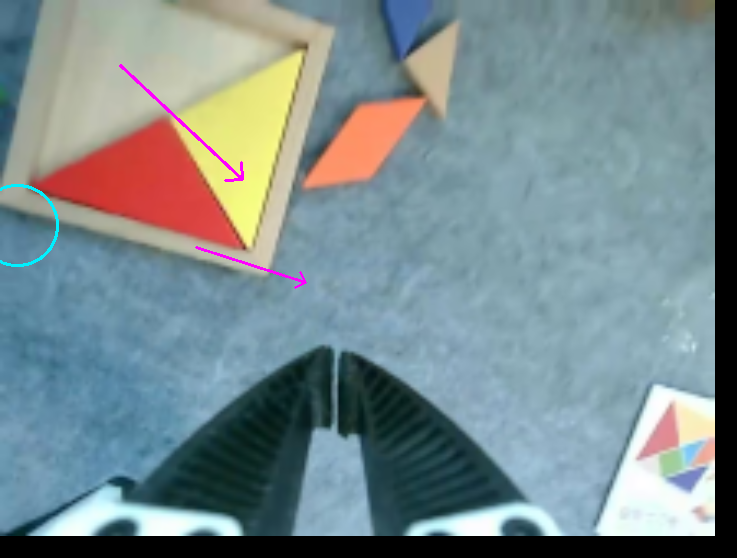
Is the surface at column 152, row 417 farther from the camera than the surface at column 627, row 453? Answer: Nope
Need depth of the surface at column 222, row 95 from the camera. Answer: Approximately 23.0 cm
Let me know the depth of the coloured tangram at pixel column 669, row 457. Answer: Approximately 30.6 cm
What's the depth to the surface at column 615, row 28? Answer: Approximately 26.6 cm
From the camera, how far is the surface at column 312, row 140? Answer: Approximately 24.7 cm
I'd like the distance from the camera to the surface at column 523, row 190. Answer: Approximately 26.9 cm
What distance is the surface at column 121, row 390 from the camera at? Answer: Approximately 24.7 cm
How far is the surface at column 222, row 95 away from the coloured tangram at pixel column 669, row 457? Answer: Approximately 32.4 cm
